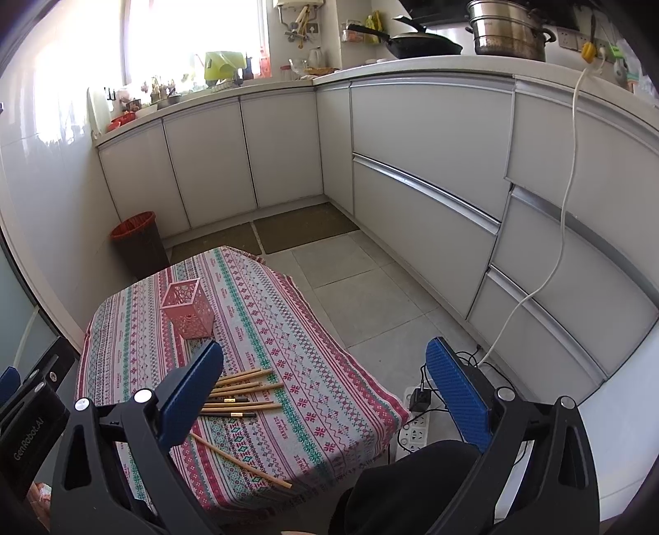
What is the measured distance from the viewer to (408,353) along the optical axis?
71.9cm

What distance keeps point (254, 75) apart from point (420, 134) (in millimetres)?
1456

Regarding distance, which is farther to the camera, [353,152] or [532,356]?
[353,152]

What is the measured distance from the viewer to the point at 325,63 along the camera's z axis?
4.350ft

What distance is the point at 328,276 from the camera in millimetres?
1030

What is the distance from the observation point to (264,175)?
1306mm

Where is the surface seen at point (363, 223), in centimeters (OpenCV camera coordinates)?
(17.5, -22.9, 116.2)

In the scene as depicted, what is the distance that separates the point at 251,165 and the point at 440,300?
3.697 feet

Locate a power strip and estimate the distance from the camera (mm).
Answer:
(414, 428), 505 mm

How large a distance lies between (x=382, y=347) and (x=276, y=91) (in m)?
1.271

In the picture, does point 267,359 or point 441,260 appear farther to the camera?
point 441,260

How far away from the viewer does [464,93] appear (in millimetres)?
411

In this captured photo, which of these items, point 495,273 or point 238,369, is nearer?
point 238,369

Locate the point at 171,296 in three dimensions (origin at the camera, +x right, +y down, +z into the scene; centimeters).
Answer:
(-31.8, 4.9, 45.7)

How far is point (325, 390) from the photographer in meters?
0.381

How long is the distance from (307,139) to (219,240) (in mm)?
749

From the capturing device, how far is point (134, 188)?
1014mm

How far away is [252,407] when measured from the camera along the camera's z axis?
0.356 m
